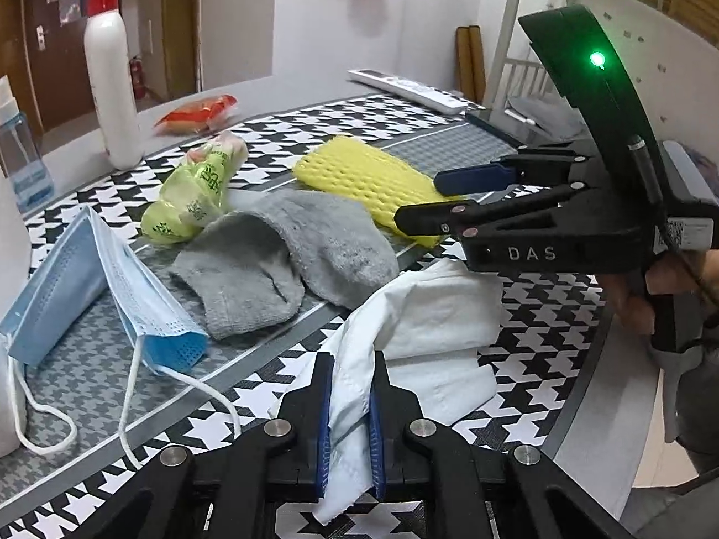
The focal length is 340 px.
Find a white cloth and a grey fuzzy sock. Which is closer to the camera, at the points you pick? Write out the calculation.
White cloth: pixel (429, 322), depth ≈ 13.3 cm
Grey fuzzy sock: pixel (239, 266), depth ≈ 17.2 cm
Comparison: 13.3 < 17.2
Closer to the camera: white cloth
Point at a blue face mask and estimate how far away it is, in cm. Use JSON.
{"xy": [89, 259], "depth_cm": 14.0}
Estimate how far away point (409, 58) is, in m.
1.620
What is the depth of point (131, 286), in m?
0.128
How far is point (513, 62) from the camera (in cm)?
112.6
